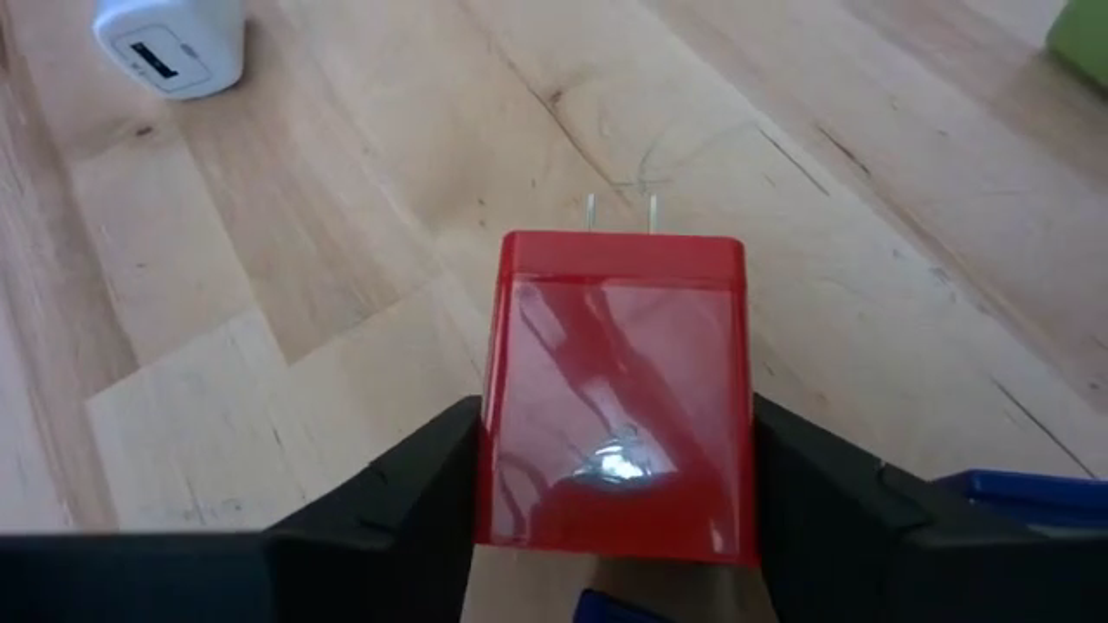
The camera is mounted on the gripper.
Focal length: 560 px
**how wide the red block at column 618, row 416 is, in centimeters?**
4.2 cm.

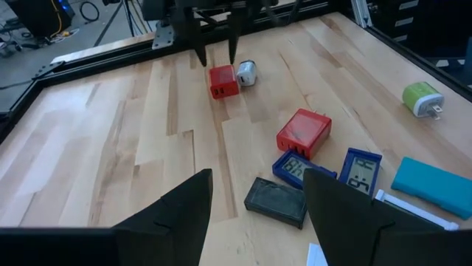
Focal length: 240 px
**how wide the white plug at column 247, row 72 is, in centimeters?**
3.3 cm.

